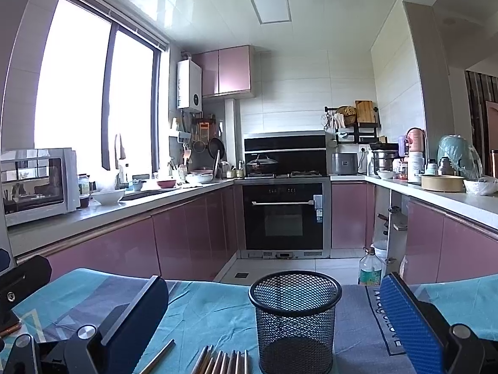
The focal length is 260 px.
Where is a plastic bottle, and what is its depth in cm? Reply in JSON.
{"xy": [369, 265], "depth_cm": 168.7}
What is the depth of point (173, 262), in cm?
130.0
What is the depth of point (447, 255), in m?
0.81
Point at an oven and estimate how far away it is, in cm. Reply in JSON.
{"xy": [286, 213], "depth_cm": 241.7}
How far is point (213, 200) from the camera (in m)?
1.99
